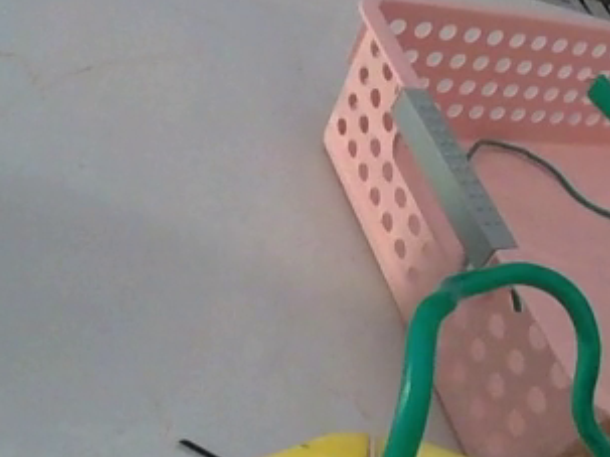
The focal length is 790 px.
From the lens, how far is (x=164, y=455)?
263 millimetres

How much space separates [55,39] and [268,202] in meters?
0.131

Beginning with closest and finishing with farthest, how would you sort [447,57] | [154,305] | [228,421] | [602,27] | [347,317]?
[228,421] → [154,305] → [347,317] → [447,57] → [602,27]

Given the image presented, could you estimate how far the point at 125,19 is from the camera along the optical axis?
0.409 metres

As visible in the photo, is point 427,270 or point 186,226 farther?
point 186,226

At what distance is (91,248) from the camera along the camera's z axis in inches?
12.12

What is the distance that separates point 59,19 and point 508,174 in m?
0.245

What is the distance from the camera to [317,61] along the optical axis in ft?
1.452

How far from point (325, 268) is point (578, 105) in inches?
7.96

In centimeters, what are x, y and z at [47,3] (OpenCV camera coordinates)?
(-12.7, -11.2, 39.7)

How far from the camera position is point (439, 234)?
0.973 feet

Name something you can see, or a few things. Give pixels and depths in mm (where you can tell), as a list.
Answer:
- green cable (590,373)
- thin dark cable (572,192)
- pink basket (409,141): 295 mm

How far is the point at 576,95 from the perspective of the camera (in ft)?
1.434

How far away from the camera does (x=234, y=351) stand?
0.298m

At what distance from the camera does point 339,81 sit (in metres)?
0.437

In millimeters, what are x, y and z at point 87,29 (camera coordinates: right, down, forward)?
(-107, -99, 394)

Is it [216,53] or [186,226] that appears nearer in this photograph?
[186,226]

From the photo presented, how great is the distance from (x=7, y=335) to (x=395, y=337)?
148 mm
